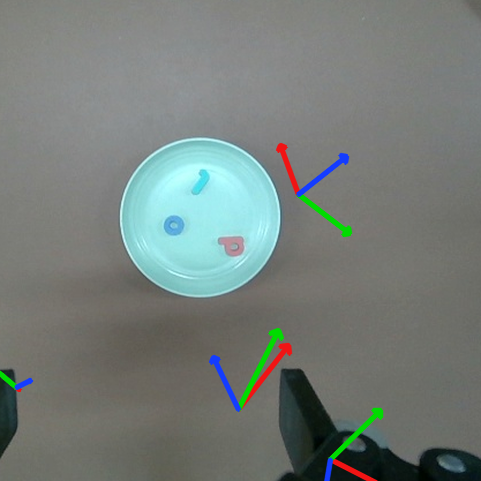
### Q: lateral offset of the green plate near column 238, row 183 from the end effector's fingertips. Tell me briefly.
It comes to 85 mm right.

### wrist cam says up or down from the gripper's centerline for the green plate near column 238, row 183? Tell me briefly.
The answer is up.

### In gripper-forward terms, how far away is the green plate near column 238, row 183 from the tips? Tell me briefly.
Roughly 404 mm.

